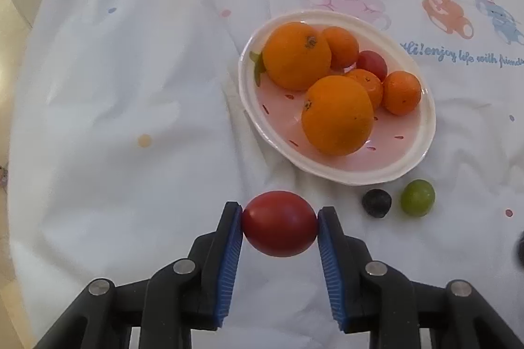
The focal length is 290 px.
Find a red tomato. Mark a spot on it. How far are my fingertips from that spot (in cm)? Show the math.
Where the fingertips would meet: pixel (278, 215), depth ≈ 13.1 cm
Red tomato: pixel (278, 221), depth ≈ 11.0 cm
Ahead = object depth - fingertip depth = 11.0 - 13.1 = -2.1 cm
Right of the fingertips ≈ 0.0 cm
Down from the fingertips ≈ -0.3 cm
Total distance = sqrt(ahead^2 + right^2 + down^2) = sqrt((-2.1)^2 + 0.0^2 + (-0.3)^2) = 2.1 cm
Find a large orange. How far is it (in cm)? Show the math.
Position in the image: (338, 110)
Opposite edges: (337, 75), (337, 155)
Size in the image = 155 - 75 = 80 px
Actual size ≈ 6.3 cm
Distance from the camera = focal length * actual size / size in the image = 290 * 6.3 / 80 = 22.8 cm
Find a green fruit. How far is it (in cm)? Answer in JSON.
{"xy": [418, 196], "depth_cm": 22.3}
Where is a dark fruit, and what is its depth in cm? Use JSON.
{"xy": [376, 202], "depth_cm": 22.5}
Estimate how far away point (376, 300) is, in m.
0.07
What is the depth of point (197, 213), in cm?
19.5
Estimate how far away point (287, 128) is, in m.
0.25
